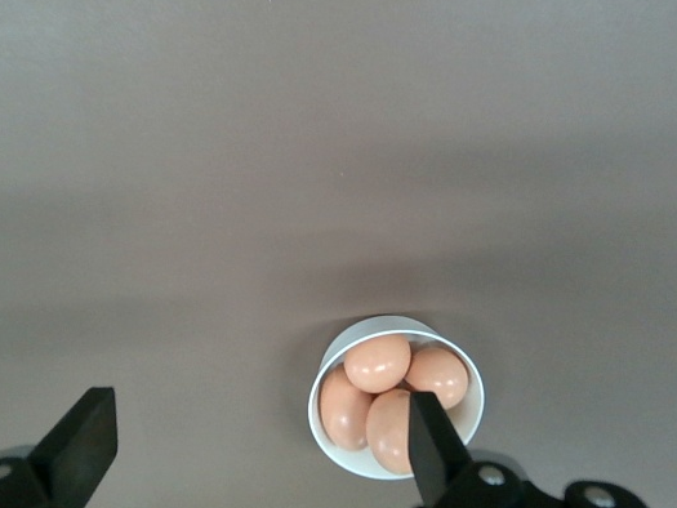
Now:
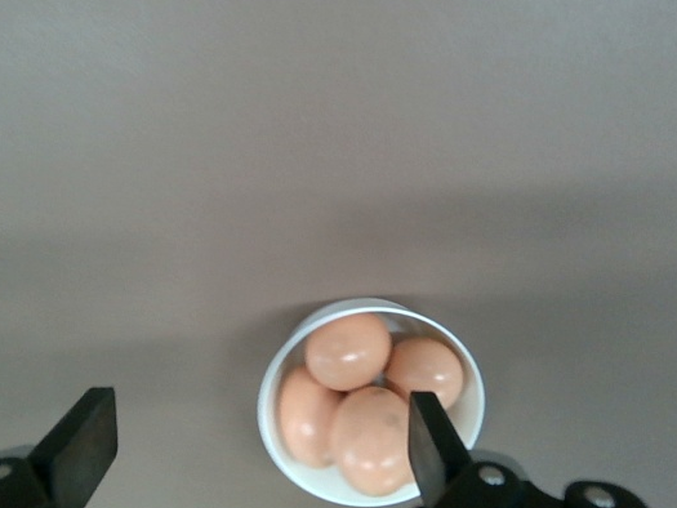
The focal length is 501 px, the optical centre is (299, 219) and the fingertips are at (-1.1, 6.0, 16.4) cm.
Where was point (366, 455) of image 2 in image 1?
[394, 444]
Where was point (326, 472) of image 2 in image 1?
[360, 454]
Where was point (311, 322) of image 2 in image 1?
[348, 342]
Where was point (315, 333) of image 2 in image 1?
[351, 349]
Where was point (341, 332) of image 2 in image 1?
[372, 348]
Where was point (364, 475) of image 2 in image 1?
[393, 459]
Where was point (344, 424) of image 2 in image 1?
[376, 419]
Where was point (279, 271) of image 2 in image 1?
[319, 294]
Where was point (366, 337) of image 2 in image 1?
[392, 351]
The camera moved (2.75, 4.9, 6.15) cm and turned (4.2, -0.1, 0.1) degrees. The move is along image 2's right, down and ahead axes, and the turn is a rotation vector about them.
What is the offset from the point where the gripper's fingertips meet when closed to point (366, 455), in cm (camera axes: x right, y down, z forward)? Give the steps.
Match in image 1: (394, 444)
Lens distortion: small
Without the rotation = (394, 444) rotated by (-4.2, 0.1, -0.1) degrees = (399, 490)
Disparity in y = 490 − 455 = 35 px
Pixels from centre = 490 − 219 = 271 px
Depth = (focal length × move down − pixels from centre × move ahead) / disparity = (501 × 4.9 − 271 × 6.15) / 35 = (2454.9 − 1666.65) / 35 = 788.25 / 35 = 22.5 cm
Right of the camera = (x − centre x) × depth / focal length = (366 − 299) × 22.5 / 501 = 3.0 cm
Down from the camera = (y − centre y) × depth / focal length = (455 − 219) × 22.5 / 501 = 10.6 cm
From the fingertips = (right, down, depth) − fingertips = (3.0, 10.6, 22.5) − (-1.1, 6.0, 16.4) = (4.1, 4.6, 6.1) cm
Between the fingers? no
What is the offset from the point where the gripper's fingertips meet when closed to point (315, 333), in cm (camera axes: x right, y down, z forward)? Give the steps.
Match in image 1: (351, 349)
Lens distortion: small
Without the rotation = (351, 349) rotated by (-4.2, 0.1, -0.1) degrees = (353, 389)
Disparity in y = 389 − 333 = 56 px
Pixels from centre = 389 − 219 = 170 px
Depth = (focal length × move down − pixels from centre × move ahead) / disparity = (501 × 4.9 − 170 × 6.15) / 56 = (2454.9 − 1045.5) / 56 = 1409.4 / 56 = 25.2 cm
Right of the camera = (x − centre x) × depth / focal length = (315 − 299) × 25.2 / 501 = 0.8 cm
Down from the camera = (y − centre y) × depth / focal length = (333 − 219) × 25.2 / 501 = 5.7 cm
From the fingertips = (right, down, depth) − fingertips = (0.8, 5.7, 25.2) − (-1.1, 6.0, 16.4) = (1.9, -0.3, 8.8) cm
Between the fingers? no
